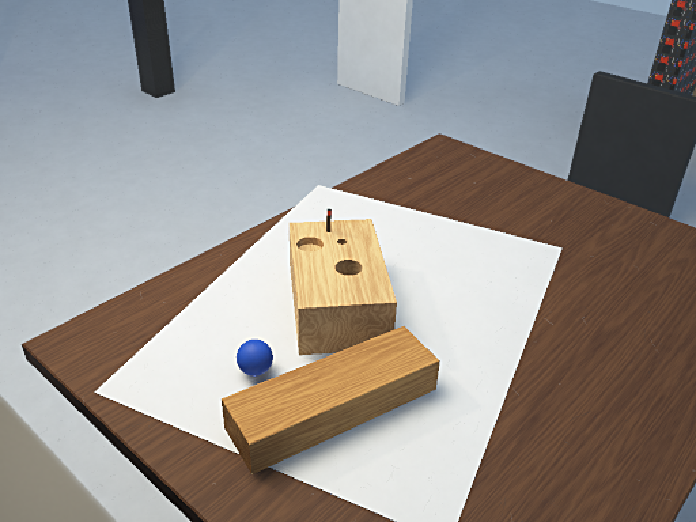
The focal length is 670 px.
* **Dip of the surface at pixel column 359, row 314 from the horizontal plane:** 90 deg
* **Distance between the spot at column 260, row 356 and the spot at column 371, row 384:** 135 mm
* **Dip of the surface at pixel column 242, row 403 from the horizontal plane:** 0 deg
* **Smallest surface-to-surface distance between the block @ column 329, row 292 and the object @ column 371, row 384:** 13 mm
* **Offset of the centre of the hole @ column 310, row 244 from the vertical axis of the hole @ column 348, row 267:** 72 mm
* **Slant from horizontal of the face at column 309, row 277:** 0 deg
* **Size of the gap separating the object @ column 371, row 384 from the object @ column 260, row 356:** 42 mm
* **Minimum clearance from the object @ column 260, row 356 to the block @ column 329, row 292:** 36 mm
